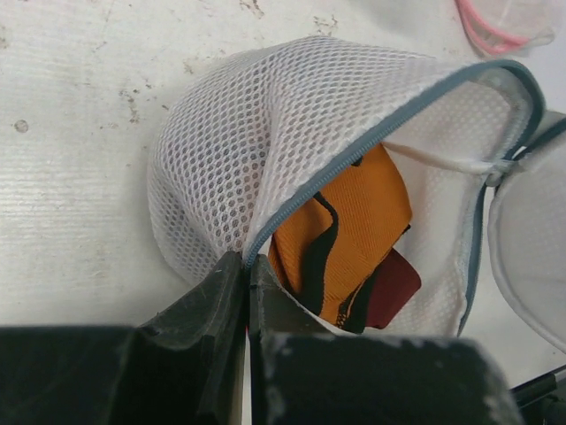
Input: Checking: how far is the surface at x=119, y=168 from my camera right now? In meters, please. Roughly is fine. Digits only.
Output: 0.22
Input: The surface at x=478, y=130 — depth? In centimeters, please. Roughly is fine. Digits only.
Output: 19
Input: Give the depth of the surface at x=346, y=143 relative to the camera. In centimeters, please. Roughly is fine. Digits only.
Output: 13
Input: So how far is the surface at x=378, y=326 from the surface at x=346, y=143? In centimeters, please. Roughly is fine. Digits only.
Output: 13
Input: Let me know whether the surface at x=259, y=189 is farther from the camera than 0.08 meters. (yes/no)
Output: yes
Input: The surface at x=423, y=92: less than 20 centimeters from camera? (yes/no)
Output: yes
